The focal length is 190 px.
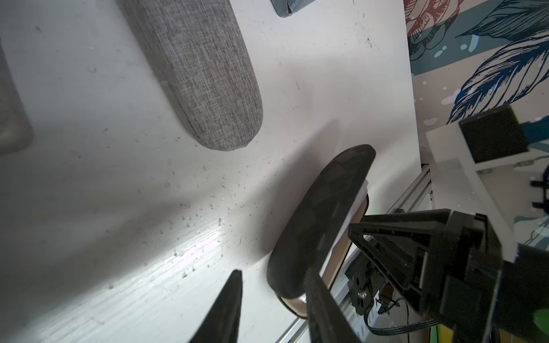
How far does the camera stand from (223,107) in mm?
123

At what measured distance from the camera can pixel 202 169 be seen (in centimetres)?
15.0

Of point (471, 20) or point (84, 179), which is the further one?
point (471, 20)

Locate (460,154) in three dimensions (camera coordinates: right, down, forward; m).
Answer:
(0.120, -0.008, 0.123)

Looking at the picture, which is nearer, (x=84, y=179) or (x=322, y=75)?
(x=84, y=179)

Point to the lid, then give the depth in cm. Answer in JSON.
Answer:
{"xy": [321, 213], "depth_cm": 16.0}

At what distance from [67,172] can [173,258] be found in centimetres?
7.9

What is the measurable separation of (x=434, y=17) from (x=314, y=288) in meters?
0.60

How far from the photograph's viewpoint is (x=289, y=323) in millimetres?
205

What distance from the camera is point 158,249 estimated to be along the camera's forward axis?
5.18 inches

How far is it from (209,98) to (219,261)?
0.12 meters

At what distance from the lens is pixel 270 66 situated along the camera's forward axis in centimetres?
19.1

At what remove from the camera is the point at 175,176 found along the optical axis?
13.8cm

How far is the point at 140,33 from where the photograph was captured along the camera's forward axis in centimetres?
12.5

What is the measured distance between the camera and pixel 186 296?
142 mm

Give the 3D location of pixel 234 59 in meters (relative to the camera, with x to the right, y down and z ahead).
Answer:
(-0.026, -0.067, 0.126)

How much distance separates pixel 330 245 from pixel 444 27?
54.5 centimetres

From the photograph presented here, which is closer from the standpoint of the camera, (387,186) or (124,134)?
(124,134)
